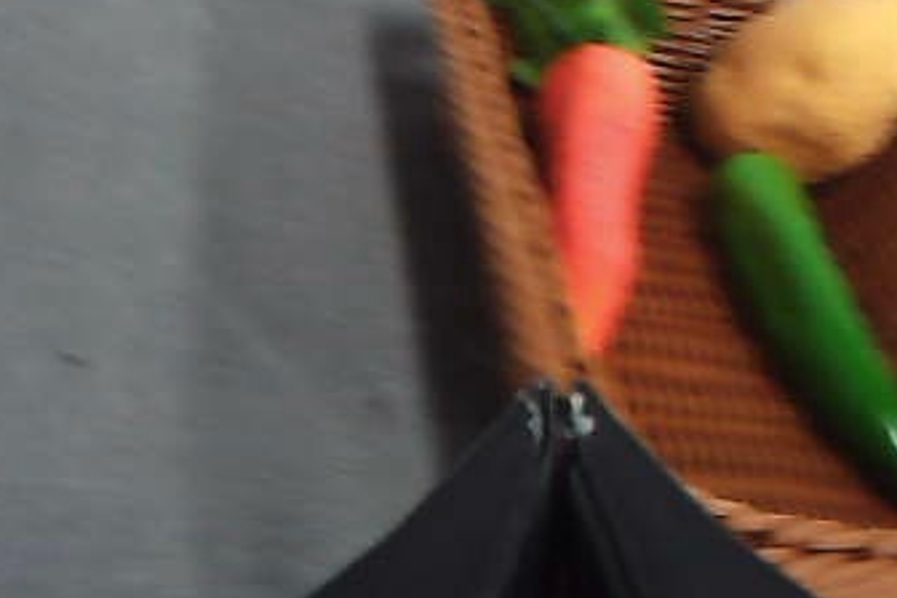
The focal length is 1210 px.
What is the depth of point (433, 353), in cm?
32.9
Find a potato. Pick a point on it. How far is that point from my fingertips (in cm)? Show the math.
Where the fingertips would meet: at (558, 425), depth ~ 13.3 cm
Potato: at (815, 84), depth ~ 41.6 cm
Forward = object depth - fingertip depth = 41.6 - 13.3 = 28.3 cm
Right of the fingertips ~ 8.8 cm
Down from the fingertips ~ -6.0 cm
Straight-line distance = sqrt(forward**2 + right**2 + down**2) = sqrt(28.3**2 + 8.8**2 + (-6.0)**2) = 30.2 cm
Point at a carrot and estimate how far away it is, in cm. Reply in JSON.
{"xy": [583, 33], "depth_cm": 42.8}
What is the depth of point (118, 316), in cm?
29.9
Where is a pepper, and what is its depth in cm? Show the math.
Position in the image: (796, 297)
Edge pixels: (796, 385), (874, 339)
Size in the image = sqrt((874 - 796)**2 + (385 - 339)**2) = 91 px
Physical size ~ 2.6 cm
Depth = focal length * physical size / size in the image = 1210 * 2.6 / 91 = 34.6 cm
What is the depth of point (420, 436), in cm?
30.1
